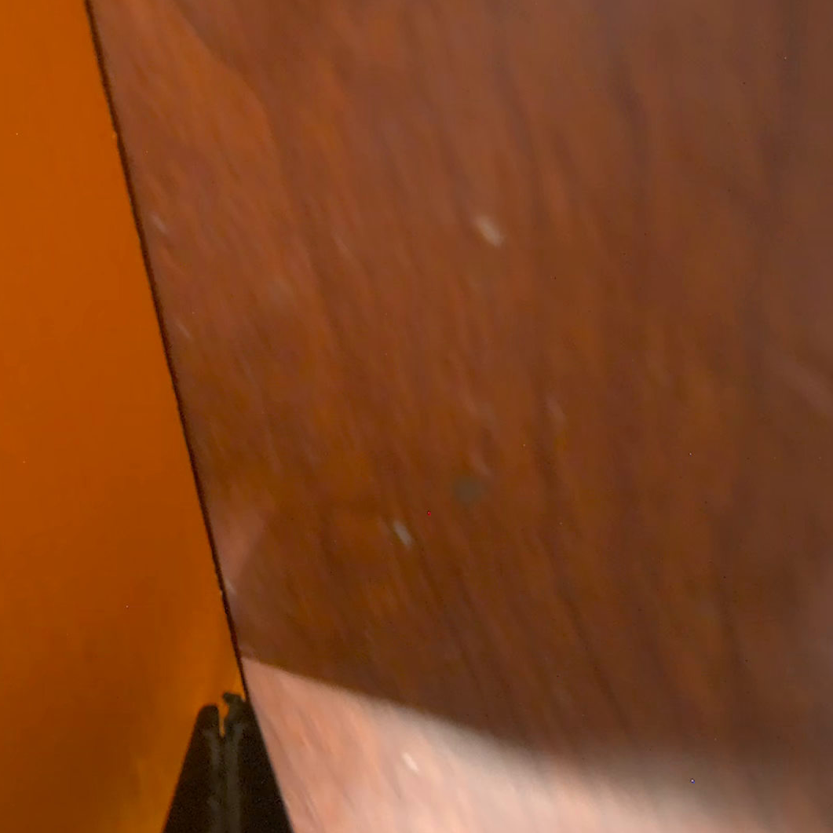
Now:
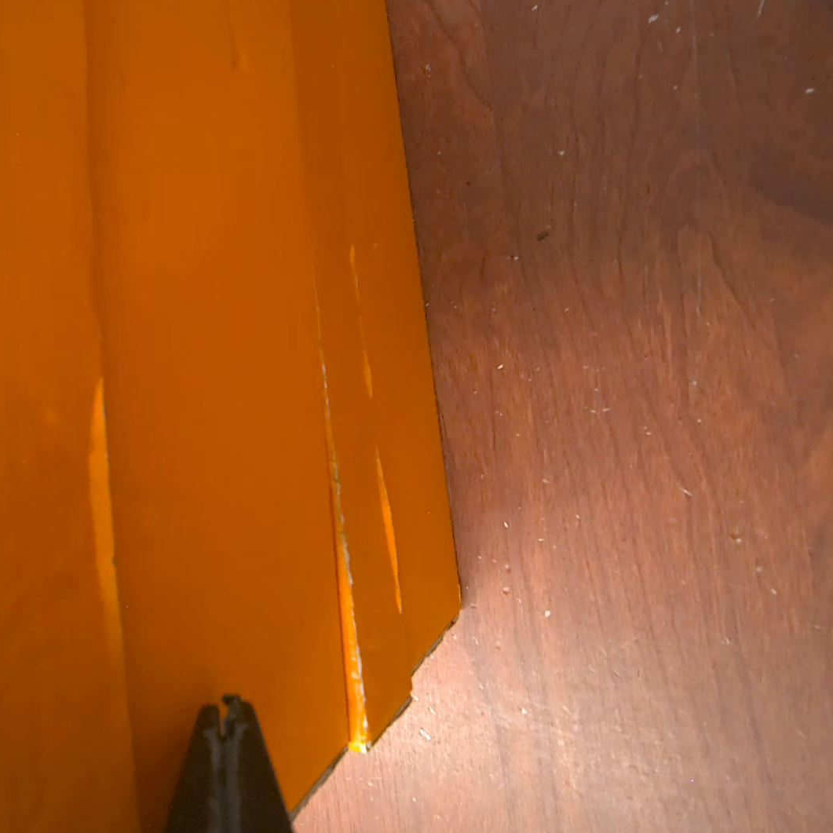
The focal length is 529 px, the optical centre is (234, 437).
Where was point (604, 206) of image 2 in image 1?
[680, 441]
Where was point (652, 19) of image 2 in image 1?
out of view
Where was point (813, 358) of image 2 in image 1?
out of view
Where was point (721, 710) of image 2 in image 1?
out of view
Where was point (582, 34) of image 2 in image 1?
out of view
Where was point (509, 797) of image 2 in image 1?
out of view
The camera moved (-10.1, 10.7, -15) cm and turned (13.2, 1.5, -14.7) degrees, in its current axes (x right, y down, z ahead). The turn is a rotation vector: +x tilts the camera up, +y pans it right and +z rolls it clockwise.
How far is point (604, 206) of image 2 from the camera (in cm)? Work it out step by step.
Same point in image 1: (680, 441)
Lens distortion: small, but non-square pixels can throw off triangulation
Depth by eye ≈ 20.2 cm
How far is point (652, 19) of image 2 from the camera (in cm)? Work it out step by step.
Same point in image 1: out of view, so can't triangulate
Depth by eye ≈ 19.3 cm
